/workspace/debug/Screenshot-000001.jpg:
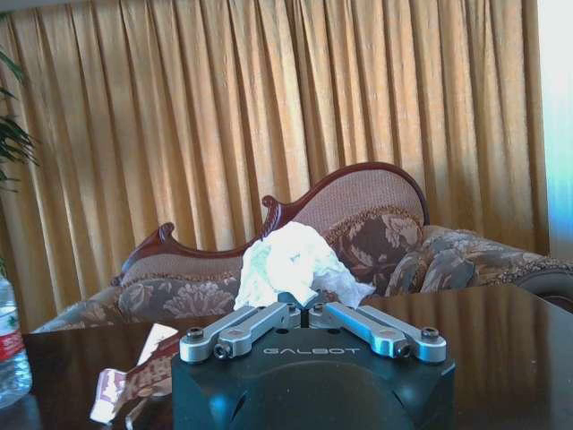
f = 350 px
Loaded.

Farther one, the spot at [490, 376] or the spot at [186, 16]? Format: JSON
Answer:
{"answer": "spot at [186, 16]"}
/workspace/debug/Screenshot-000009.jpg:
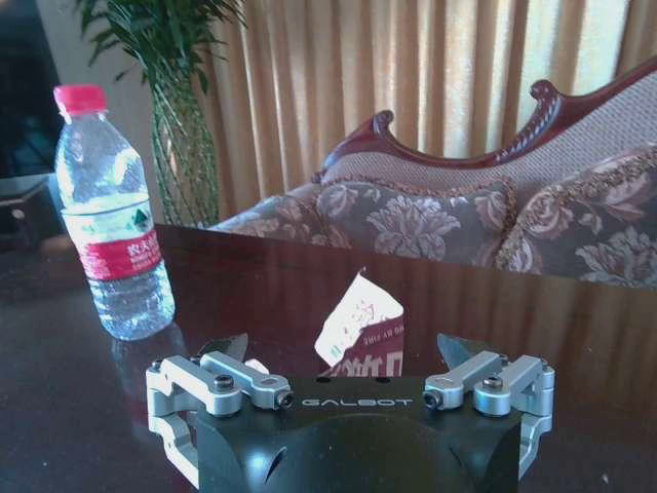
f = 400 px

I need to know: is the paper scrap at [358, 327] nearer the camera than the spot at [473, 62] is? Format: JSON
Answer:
{"answer": true}
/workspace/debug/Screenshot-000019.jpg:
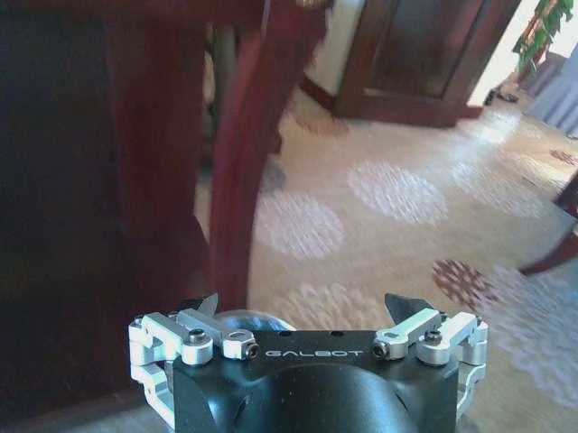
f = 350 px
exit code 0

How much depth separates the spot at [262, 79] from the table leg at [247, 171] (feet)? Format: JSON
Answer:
{"answer_ft": 0.4}
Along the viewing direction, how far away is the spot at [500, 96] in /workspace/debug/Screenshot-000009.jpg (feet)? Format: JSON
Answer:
{"answer_ft": 6.1}
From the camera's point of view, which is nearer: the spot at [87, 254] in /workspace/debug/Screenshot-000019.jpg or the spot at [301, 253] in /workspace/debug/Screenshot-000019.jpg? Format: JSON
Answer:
{"answer": "spot at [87, 254] in /workspace/debug/Screenshot-000019.jpg"}
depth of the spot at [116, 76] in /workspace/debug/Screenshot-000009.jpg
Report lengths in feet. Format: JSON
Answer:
{"answer_ft": 7.9}
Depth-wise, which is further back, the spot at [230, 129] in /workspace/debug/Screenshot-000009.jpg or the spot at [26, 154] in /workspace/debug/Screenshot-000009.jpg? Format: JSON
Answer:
{"answer": "spot at [230, 129] in /workspace/debug/Screenshot-000009.jpg"}
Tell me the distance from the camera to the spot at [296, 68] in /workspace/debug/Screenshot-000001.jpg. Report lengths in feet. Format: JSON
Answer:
{"answer_ft": 7.3}
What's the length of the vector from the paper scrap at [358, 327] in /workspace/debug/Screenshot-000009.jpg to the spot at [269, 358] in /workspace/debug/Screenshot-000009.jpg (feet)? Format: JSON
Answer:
{"answer_ft": 0.3}
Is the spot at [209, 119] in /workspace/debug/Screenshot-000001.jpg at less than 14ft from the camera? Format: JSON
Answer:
{"answer": true}
